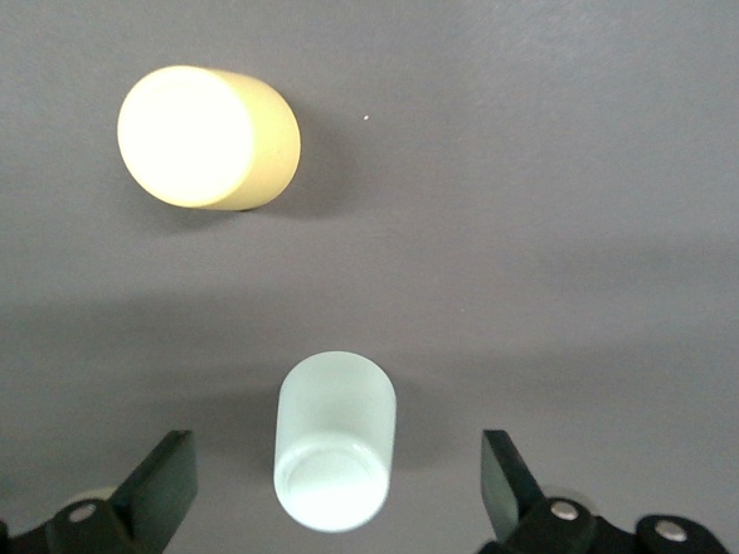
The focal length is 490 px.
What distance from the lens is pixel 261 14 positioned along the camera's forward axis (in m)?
0.26

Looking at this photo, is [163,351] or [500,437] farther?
[163,351]

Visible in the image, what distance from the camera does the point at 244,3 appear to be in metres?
0.26

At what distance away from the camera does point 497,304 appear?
30.7 centimetres

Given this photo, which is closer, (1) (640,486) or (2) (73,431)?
(2) (73,431)

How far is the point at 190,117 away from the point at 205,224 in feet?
0.34

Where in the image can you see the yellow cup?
(207, 136)

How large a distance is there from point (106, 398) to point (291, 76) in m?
0.23

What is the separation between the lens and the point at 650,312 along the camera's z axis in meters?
0.31

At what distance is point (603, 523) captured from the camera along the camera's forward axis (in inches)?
4.30

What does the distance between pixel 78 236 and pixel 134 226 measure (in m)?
0.03

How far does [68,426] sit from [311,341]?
6.73 inches

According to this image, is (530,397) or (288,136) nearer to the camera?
(288,136)

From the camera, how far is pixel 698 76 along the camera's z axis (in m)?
0.28

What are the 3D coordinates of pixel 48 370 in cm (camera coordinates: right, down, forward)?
(-20.5, 6.0, 30.4)

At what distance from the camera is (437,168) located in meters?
0.28

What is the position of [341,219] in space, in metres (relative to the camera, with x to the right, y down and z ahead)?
(-0.017, -0.034, 0.290)

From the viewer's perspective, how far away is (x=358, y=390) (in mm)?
276
